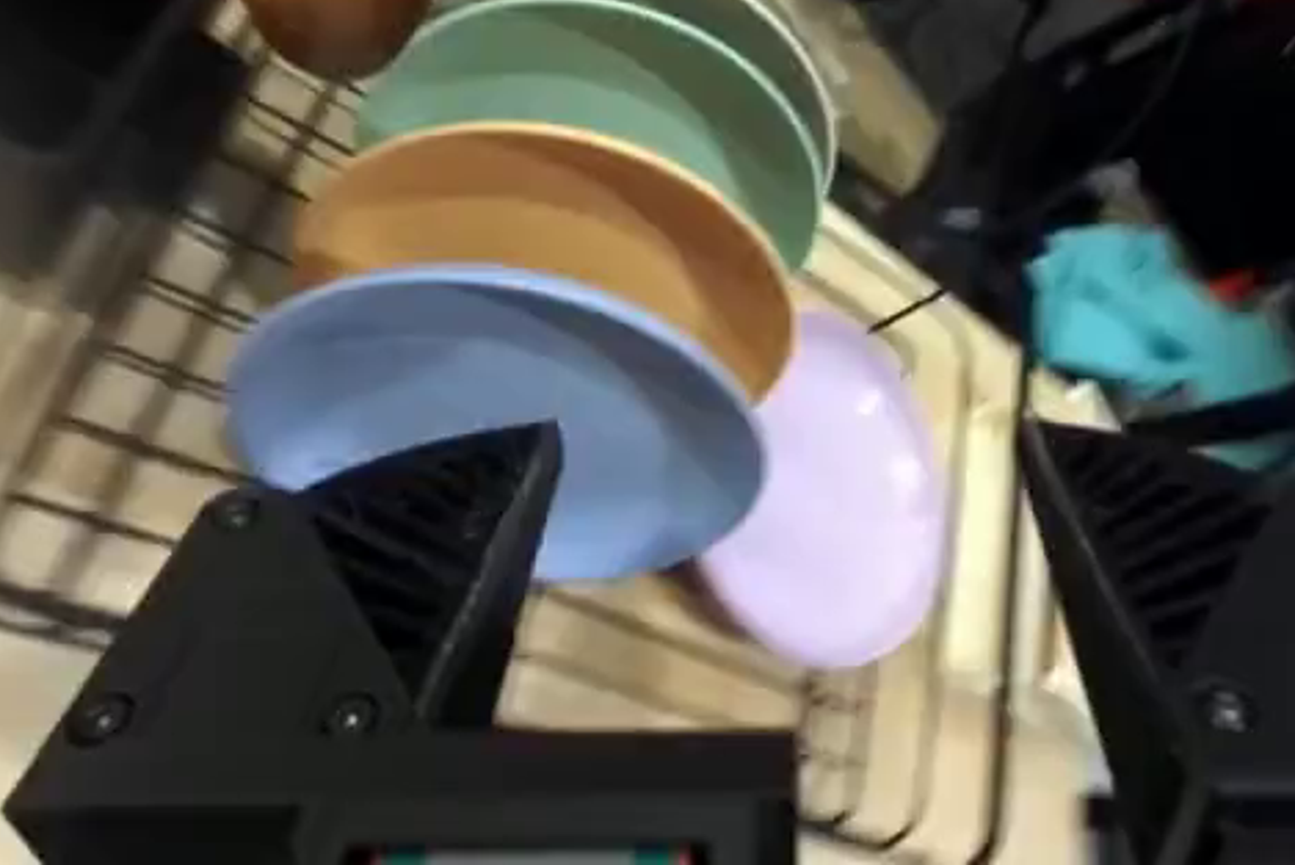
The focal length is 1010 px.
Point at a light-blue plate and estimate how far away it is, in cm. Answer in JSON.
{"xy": [432, 352], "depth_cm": 31.9}
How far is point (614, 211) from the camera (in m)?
0.35
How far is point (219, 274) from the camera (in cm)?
37.9
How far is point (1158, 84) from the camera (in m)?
2.48
